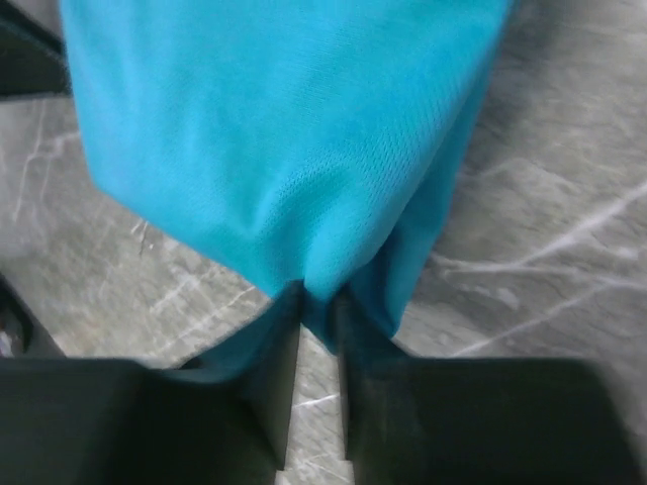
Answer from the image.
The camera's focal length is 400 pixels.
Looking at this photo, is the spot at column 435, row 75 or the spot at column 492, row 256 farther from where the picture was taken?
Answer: spot at column 492, row 256
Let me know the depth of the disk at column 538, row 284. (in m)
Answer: disk not found
